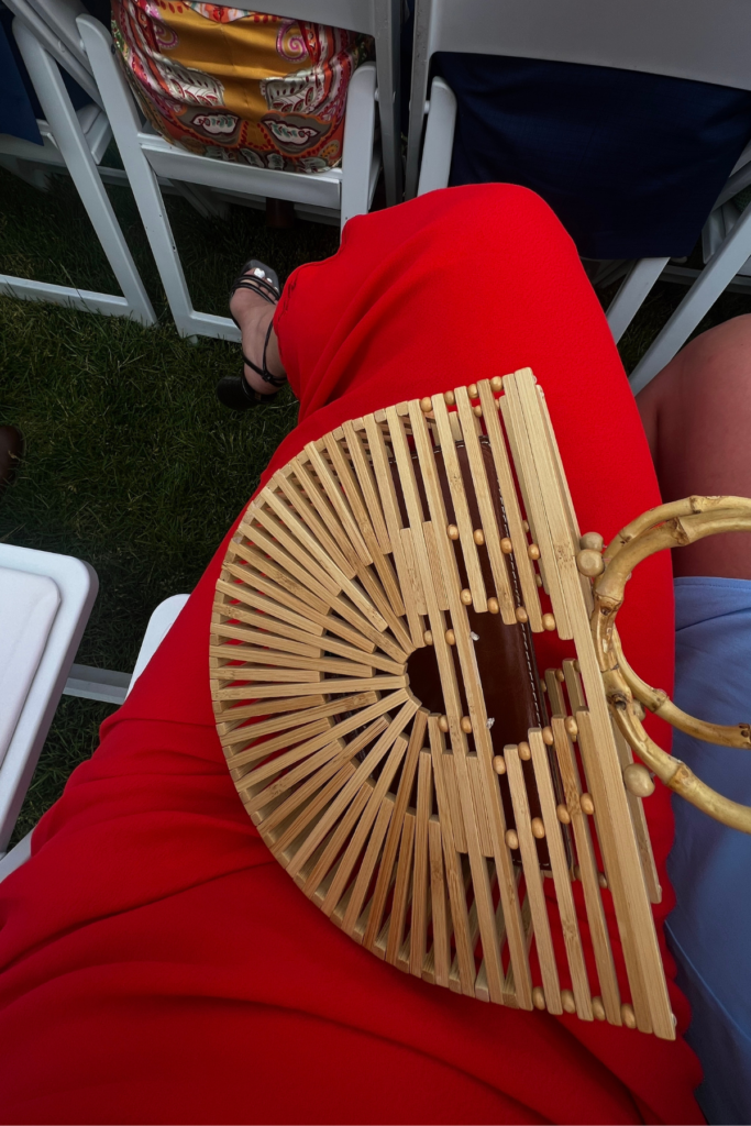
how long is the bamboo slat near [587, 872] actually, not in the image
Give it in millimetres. 155 mm.
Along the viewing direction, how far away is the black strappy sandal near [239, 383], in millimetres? The camera is 939 mm from the black strappy sandal near [239, 383].
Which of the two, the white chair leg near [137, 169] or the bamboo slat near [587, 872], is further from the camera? The white chair leg is deeper.
